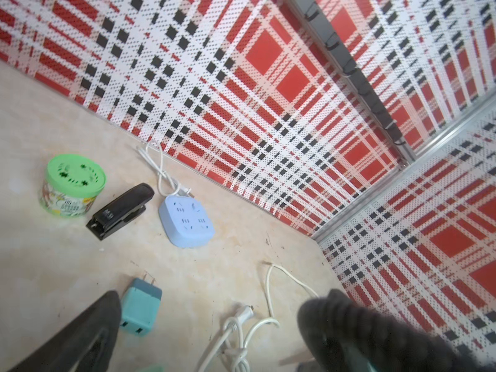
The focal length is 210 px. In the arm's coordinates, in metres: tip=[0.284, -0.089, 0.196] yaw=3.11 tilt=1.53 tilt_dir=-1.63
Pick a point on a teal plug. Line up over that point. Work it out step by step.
Teal plug: pixel (140, 301)
Where the gripper would land: below the image
Offset right in the image ~ 0.008 m
Offset up in the image ~ 0.094 m
Image right, in the arm's axes = (cos(yaw), sin(yaw)) = (cos(3.11), sin(3.11)) = (-1.000, 0.032)
Image up, in the arm's axes = (-sin(yaw), cos(yaw)) = (-0.032, -1.000)
Move = offset right * image right + offset up * image up = 0.008 * (-1.000, 0.032) + 0.094 * (-0.032, -1.000) = (-0.011, -0.094) m
Target = tip + move = (0.284, -0.089) + (-0.011, -0.094) = (0.273, -0.183) m
Distance to move = sqrt((-0.011)**2 + (-0.094)**2) = 0.095 m
Lined up already (within 0.02 m)? 0.095 >= 0.02, so no
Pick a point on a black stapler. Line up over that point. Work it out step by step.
Black stapler: pixel (120, 212)
Where the gripper would land: below the image
Offset right in the image ~ -0.063 m
Offset up in the image ~ 0.185 m
Image right, in the arm's axes = (cos(yaw), sin(yaw)) = (cos(3.11), sin(3.11)) = (-1.000, 0.032)
Image up, in the arm's axes = (-sin(yaw), cos(yaw)) = (-0.032, -1.000)
Move = offset right * image right + offset up * image up = -0.063 * (-1.000, 0.032) + 0.185 * (-0.032, -1.000) = (0.057, -0.187) m
Target = tip + move = (0.284, -0.089) + (0.057, -0.187) = (0.341, -0.276) m
Distance to move = sqrt(0.057**2 + (-0.187)**2) = 0.195 m
Lined up already (within 0.02 m)? 0.195 >= 0.02, so no
